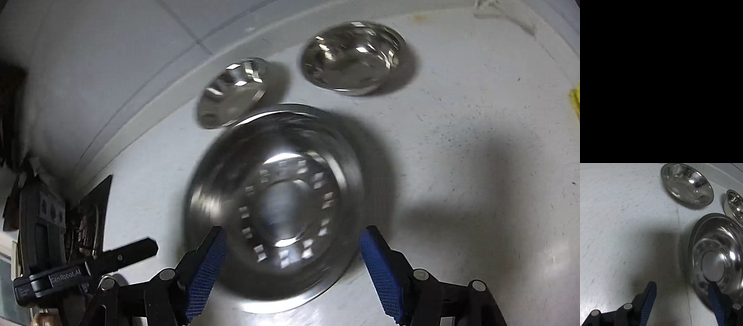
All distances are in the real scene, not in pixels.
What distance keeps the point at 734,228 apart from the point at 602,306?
25.5 cm

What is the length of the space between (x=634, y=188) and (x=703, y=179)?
5.98 inches

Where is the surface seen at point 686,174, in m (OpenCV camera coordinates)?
(0.048, -0.154, 0.219)

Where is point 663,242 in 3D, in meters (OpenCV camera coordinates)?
(0.004, -0.003, 0.176)

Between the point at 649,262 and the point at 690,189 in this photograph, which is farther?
the point at 690,189

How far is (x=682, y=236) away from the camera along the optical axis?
19.0cm

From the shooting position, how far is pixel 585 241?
13.8 centimetres

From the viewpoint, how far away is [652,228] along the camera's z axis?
0.177 m

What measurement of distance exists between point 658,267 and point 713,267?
0.338 feet

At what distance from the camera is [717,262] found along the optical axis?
199 mm

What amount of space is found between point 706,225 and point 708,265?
6.9cm

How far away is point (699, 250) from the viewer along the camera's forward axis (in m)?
0.188

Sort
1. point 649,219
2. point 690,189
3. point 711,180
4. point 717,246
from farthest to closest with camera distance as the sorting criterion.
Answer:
point 711,180 → point 690,189 → point 717,246 → point 649,219

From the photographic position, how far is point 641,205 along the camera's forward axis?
18.1cm

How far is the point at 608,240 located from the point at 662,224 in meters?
0.086

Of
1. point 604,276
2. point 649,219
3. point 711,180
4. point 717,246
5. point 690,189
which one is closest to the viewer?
point 604,276

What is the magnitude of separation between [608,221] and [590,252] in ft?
0.164

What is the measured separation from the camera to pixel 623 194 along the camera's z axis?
176mm

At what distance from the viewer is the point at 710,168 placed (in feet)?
0.778

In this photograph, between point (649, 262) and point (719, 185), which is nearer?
point (649, 262)

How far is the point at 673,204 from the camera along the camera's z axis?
0.203 m

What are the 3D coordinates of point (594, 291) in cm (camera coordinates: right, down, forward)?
(-8.9, 5.7, 12.4)

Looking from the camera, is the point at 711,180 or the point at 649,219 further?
the point at 711,180
